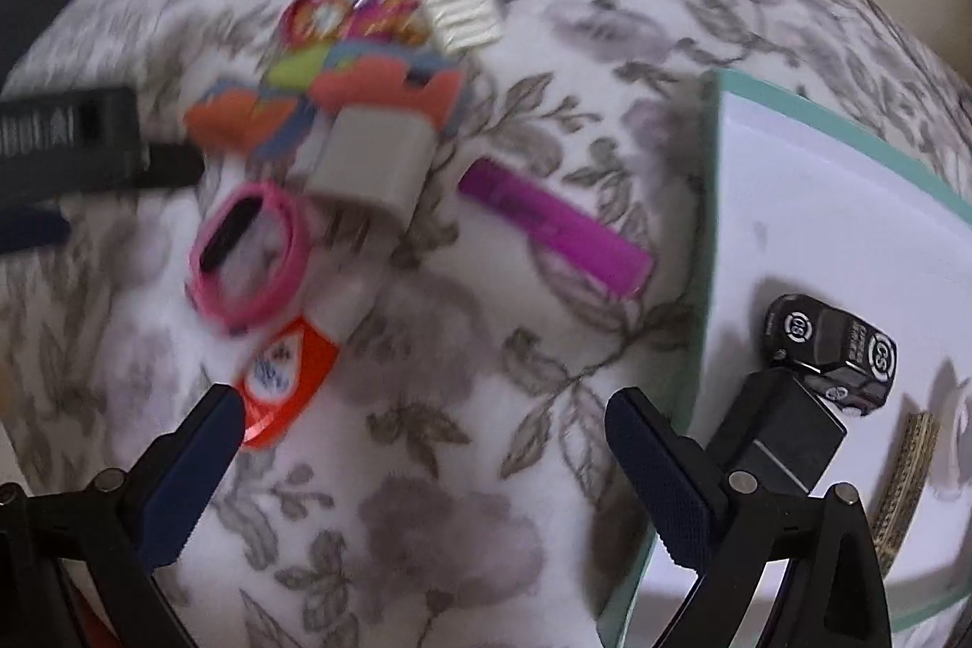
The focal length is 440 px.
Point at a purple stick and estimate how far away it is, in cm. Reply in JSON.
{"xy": [555, 226], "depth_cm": 15.6}
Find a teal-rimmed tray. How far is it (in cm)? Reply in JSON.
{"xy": [714, 214], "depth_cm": 12.6}
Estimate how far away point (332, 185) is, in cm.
15.9
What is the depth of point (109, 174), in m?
0.07
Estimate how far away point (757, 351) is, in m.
0.13
